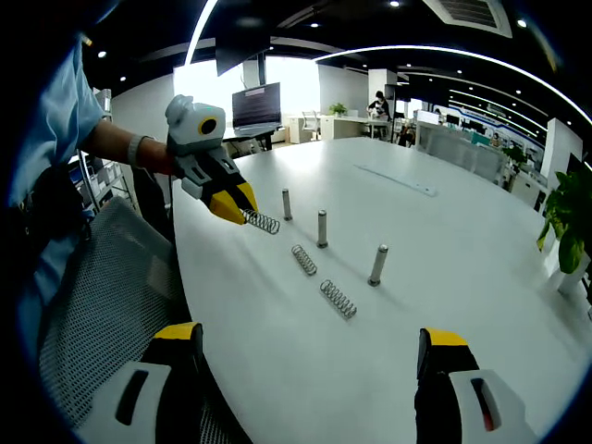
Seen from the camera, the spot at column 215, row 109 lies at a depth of 0.195m.
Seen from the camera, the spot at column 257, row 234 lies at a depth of 0.333m.
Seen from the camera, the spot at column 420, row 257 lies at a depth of 0.266m.
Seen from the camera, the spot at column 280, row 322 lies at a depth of 0.199m.
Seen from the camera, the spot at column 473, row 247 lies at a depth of 0.270m.
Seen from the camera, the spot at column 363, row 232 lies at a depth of 0.324m.
